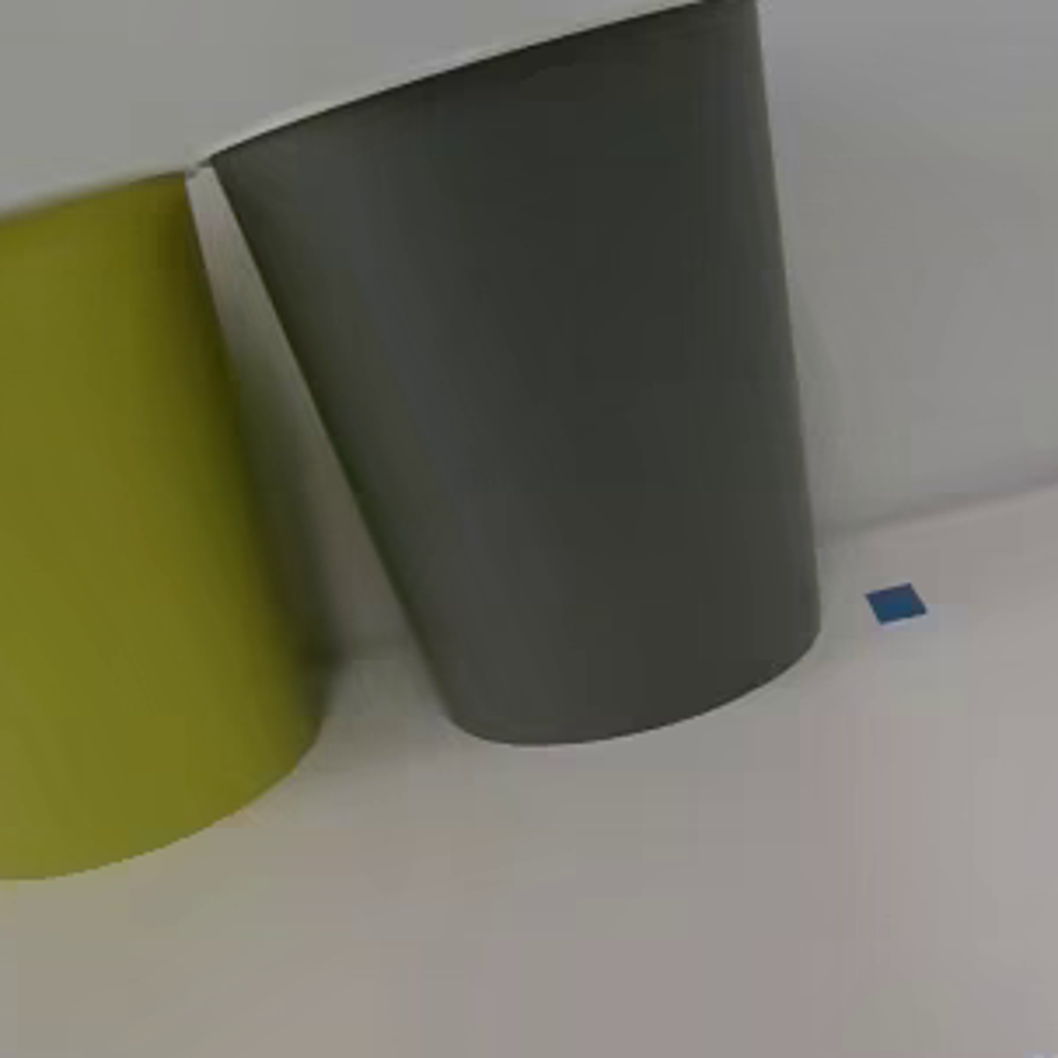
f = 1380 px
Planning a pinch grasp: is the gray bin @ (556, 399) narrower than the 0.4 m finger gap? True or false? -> True
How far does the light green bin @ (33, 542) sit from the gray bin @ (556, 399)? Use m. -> Best guess: 0.186 m.
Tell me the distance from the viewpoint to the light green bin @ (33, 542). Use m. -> That's 0.470 m.
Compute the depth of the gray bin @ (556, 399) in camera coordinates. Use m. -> Roughly 0.448 m.
